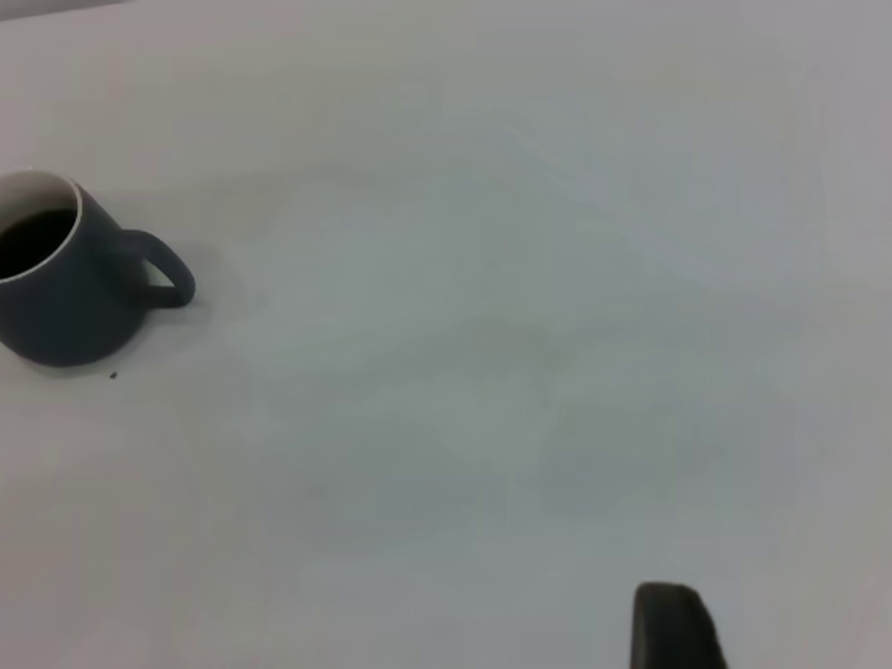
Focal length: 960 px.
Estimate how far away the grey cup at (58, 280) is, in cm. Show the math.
True size: about 9.4 cm
Edge pixels: (11, 349), (105, 212)
Apparent size = sqrt((105 - 11)^2 + (349 - 212)^2) = 166 px
Distance from the camera = focal length * true size / apparent size = 960 * 9.4 / 166 = 54.4 cm
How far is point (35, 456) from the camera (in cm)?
54.5
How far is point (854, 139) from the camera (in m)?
0.61
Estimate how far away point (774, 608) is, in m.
0.47
